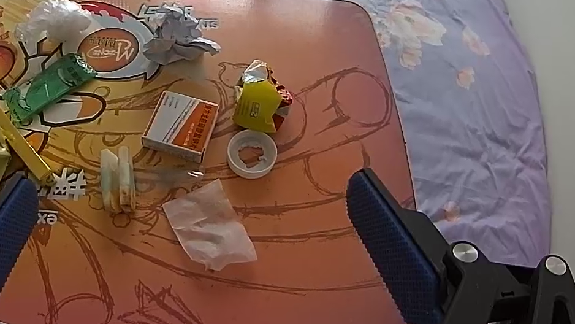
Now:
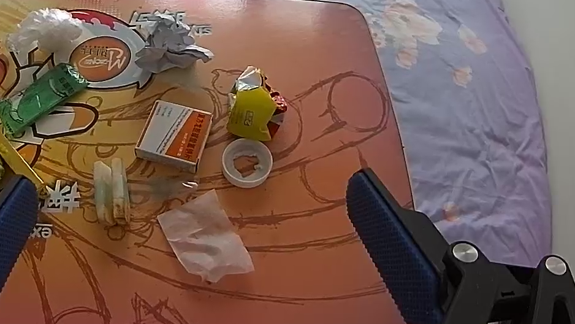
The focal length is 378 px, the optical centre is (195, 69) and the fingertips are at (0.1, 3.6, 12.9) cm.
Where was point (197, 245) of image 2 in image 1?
[202, 233]
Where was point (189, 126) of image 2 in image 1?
[195, 116]
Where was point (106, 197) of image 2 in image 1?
[113, 185]
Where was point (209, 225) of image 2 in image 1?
[214, 214]
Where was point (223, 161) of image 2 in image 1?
[228, 152]
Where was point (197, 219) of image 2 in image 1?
[201, 208]
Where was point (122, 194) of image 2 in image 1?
[129, 182]
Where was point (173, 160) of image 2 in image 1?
[179, 149]
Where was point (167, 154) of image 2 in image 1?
[173, 144]
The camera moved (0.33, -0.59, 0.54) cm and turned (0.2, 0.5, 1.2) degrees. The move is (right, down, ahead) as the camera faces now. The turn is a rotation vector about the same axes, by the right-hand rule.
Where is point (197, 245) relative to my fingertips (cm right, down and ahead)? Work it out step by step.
Match in image 1: (202, 233)
Lens distortion: too large to triangulate
Depth ≈ 24.9 cm
Right of the camera ≈ 0.2 cm
Down from the camera ≈ 12.5 cm
Offset = (right, down, depth) - fingertips = (0.2, 12.5, 24.9) - (0.1, 3.6, 12.9) = (0.1, 8.9, 12.0) cm
Between the fingers? no
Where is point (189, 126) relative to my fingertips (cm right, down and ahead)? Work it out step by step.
Match in image 1: (195, 116)
Lens distortion: small
Without the rotation = (195, 116) rotated by (-0.2, -0.5, -1.2) degrees = (193, 117)
Shift in y = 117 - 126 = -9 px, too small to triangulate
Depth ≈ 30.1 cm
Right of the camera = (x - centre x) * depth / focal length = (189 - 195) * 30.1 / 378 = -0.5 cm
Down from the camera = (y - centre y) * depth / focal length = (126 - 69) * 30.1 / 378 = 4.5 cm
Offset = (right, down, depth) - fingertips = (-0.5, 4.5, 30.1) - (0.1, 3.6, 12.9) = (-0.6, 0.9, 17.2) cm
Between the fingers? no
